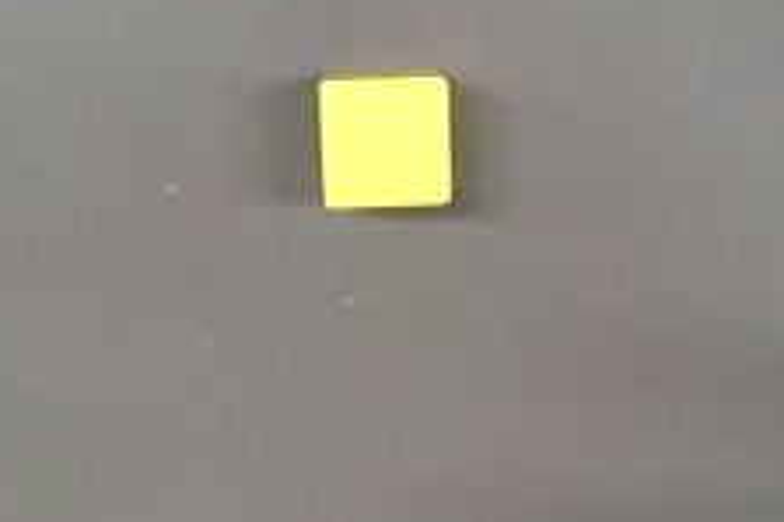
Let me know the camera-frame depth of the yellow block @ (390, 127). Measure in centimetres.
Approx. 51.7cm
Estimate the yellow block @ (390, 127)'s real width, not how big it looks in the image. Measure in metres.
Approx. 0.049m
